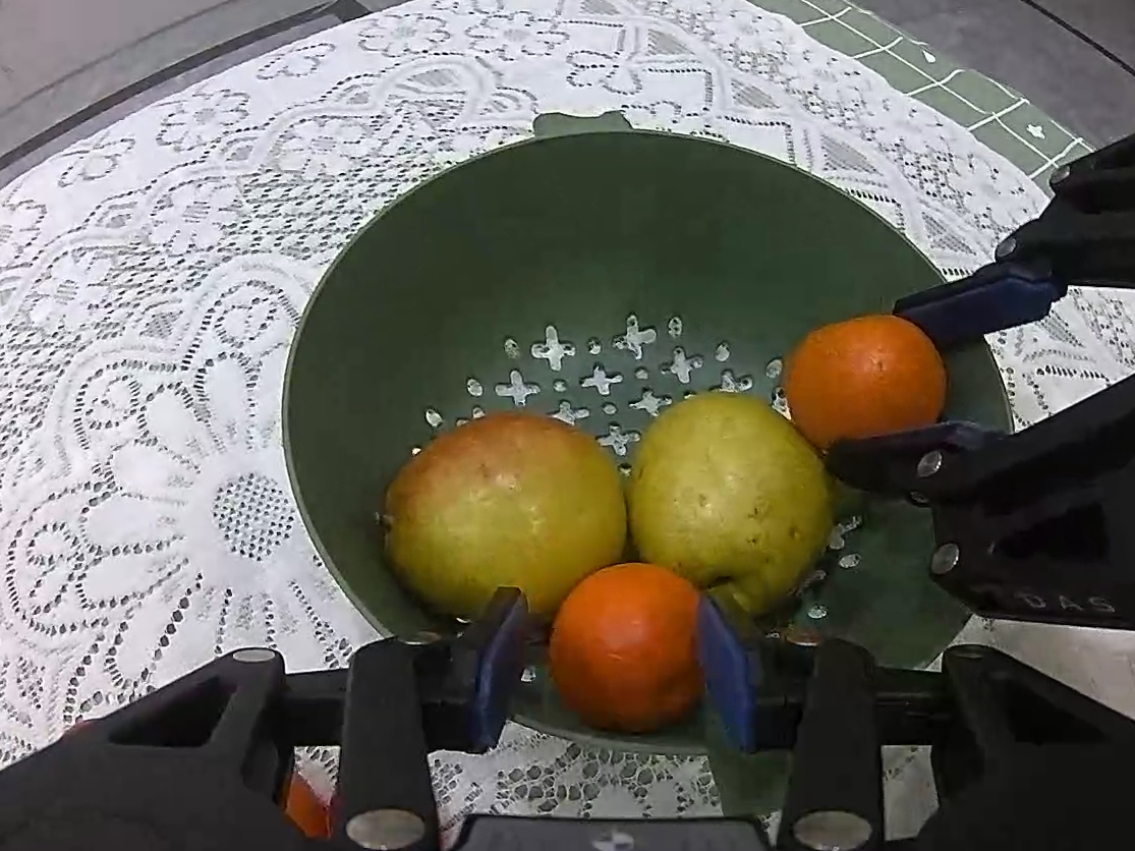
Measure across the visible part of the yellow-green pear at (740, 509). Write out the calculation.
True size: about 6.3 cm
Edge pixels: (642, 437), (817, 566)
Apparent size = sqrt((817 - 642)^2 + (566 - 437)^2) = 217 px
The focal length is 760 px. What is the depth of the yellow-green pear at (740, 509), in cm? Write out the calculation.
Distance = focal length * true size / apparent size = 760 * 6.3 / 217 = 22.1 cm
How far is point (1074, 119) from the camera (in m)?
1.30
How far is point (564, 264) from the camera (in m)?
0.27
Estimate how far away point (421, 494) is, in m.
0.20
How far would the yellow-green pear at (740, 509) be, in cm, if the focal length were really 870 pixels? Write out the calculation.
Distance = focal length * true size / apparent size = 870 * 6.3 / 217 = 25.3 cm
